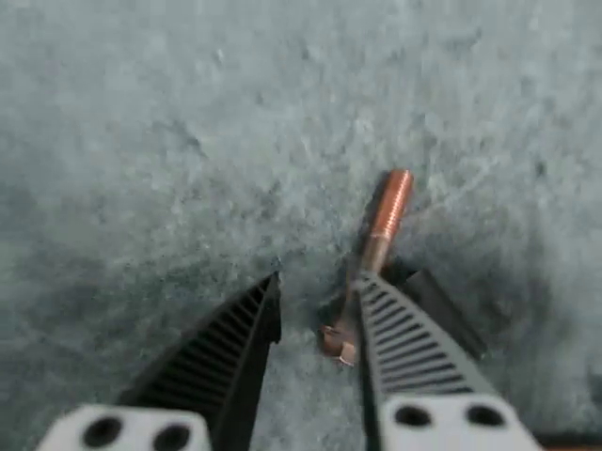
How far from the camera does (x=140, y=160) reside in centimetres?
17.0

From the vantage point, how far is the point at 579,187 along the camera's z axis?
0.155 m

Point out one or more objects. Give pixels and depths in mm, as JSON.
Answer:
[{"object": "bolt", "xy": [381, 219], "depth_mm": 154}]

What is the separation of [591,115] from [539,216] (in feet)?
0.153

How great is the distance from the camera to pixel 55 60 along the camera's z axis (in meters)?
0.185

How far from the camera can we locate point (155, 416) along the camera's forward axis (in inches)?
2.89

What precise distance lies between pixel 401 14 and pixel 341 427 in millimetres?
163

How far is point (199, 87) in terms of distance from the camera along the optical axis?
176 mm

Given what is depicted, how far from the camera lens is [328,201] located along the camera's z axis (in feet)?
0.525

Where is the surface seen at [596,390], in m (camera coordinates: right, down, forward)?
(0.097, 0.054, 0.139)

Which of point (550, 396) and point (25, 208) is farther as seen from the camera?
point (25, 208)

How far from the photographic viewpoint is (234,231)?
16.0cm

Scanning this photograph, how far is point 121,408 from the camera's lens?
2.97 inches

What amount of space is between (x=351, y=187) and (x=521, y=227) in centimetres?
6.2

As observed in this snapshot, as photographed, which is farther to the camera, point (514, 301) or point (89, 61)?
point (89, 61)

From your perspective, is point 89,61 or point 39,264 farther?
point 89,61

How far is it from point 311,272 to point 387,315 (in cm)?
5.7

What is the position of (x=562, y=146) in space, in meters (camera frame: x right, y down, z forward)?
(0.098, -0.030, 0.159)
